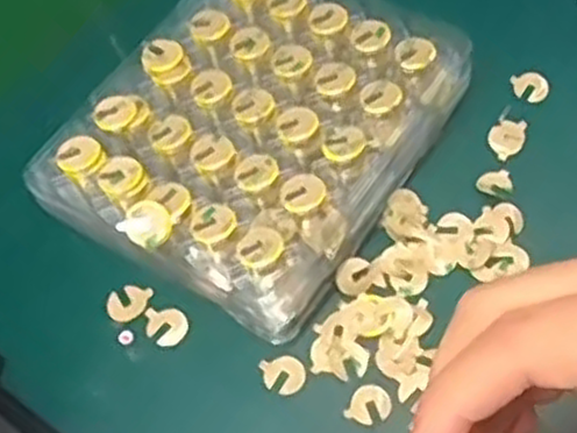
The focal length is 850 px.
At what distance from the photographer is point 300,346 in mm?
384

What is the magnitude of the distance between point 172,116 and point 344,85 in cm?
8.3

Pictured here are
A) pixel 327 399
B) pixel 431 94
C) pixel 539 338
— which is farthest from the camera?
pixel 431 94

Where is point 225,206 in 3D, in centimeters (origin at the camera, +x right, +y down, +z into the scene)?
(-2.7, -0.4, 38.1)

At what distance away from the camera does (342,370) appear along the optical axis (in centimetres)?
37.4

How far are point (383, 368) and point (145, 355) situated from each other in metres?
0.107

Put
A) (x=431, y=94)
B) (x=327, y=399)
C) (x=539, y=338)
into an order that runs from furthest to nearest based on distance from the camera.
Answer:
(x=431, y=94) → (x=327, y=399) → (x=539, y=338)

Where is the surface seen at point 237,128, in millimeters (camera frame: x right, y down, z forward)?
(-23, -41, 413)

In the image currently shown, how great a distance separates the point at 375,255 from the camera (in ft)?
1.362

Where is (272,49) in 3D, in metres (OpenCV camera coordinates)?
(-0.007, -0.082, 0.432)

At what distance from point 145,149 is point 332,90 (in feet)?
0.299

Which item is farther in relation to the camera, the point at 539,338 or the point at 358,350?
the point at 358,350

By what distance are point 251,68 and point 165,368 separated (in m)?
0.154

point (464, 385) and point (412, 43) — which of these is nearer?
point (464, 385)

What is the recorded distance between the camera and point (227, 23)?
1.462ft

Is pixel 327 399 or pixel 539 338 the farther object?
pixel 327 399

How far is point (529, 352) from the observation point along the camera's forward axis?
0.210 m

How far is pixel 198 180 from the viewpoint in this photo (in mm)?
400

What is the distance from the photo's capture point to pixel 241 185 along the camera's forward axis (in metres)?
0.388

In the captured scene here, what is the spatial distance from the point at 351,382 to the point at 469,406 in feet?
0.516

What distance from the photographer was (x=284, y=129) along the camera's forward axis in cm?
40.3

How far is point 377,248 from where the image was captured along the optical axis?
0.419 meters
